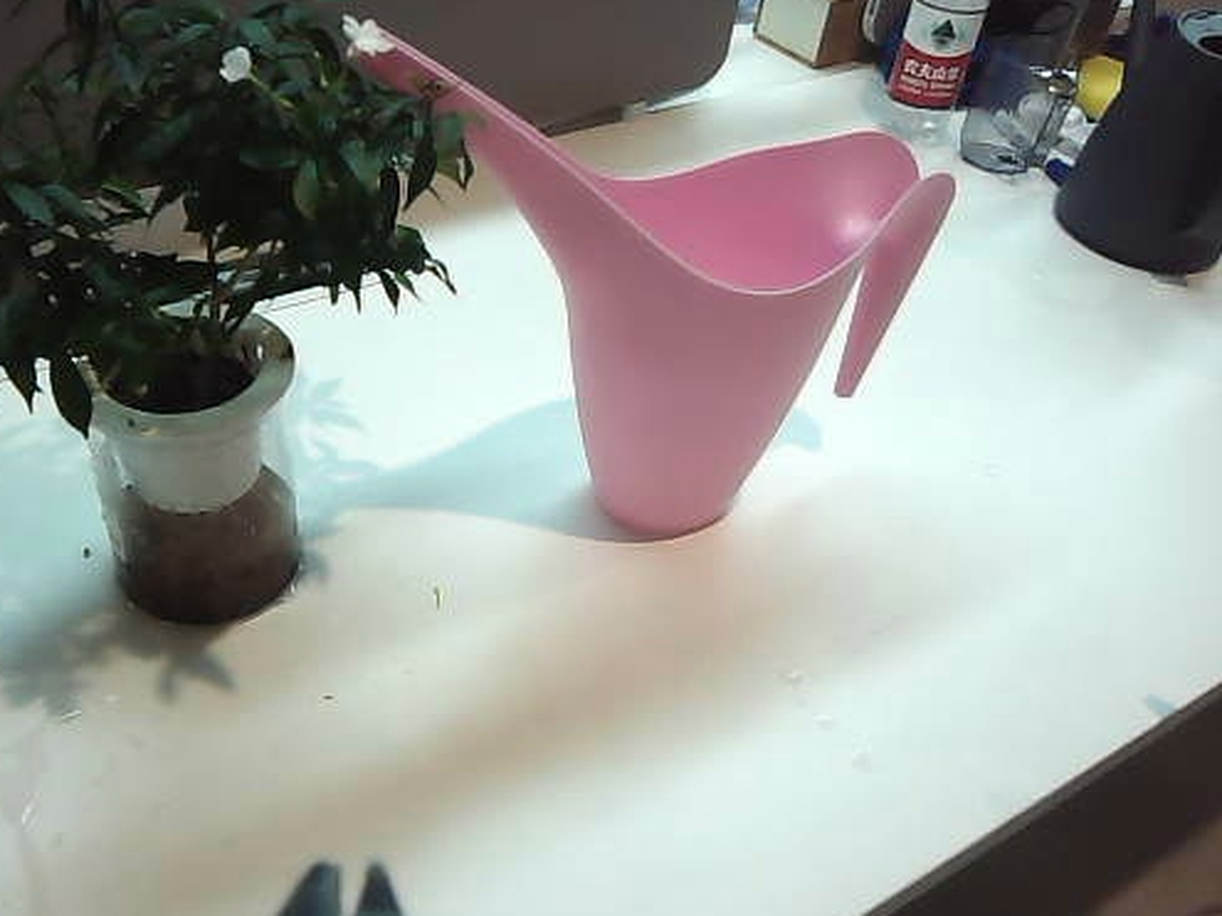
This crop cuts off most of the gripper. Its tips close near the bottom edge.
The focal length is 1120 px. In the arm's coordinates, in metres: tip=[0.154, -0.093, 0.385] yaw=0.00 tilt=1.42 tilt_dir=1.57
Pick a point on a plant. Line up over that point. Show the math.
Plant: at (141, 213)
Where the gripper would land: below the image
Offset right in the image ≈ -0.118 m
Offset up in the image ≈ 0.354 m
Image right, in the arm's axes = (cos(yaw), sin(yaw)) = (cos(0.00), sin(0.00)) = (1.000, 0.000)
Image up, in the arm's axes = (-sin(yaw), cos(yaw)) = (0.000, 1.000)
Move = offset right * image right + offset up * image up = -0.118 * (1.000, 0.000) + 0.354 * (0.000, 1.000) = (-0.118, 0.354) m
New position = tip + move = (0.154, -0.093) + (-0.118, 0.354) = (0.036, 0.261) m
Distance to move = sqrt((-0.118)^2 + 0.354^2) = 0.373 m
Already lined up (within 0.02 m)? 0.373 >= 0.02, so no
